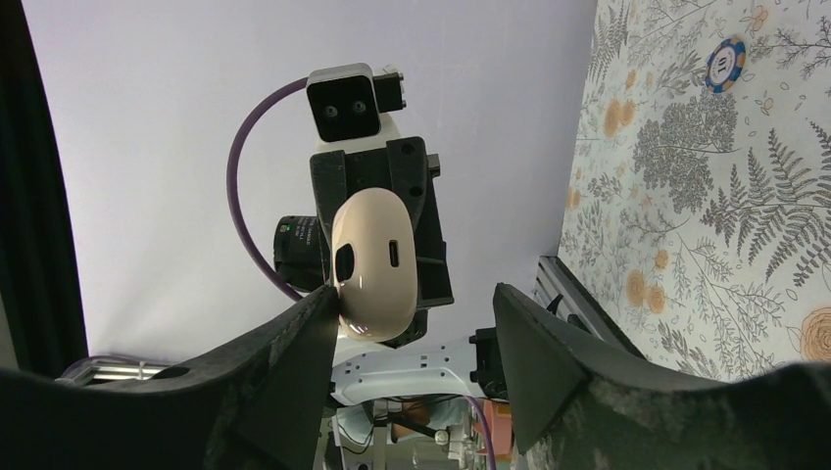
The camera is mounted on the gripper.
fingertip-to-small round chip lateral offset ... 23.9 cm right
TCP to the small round chip along tool axis ... 23.4 cm
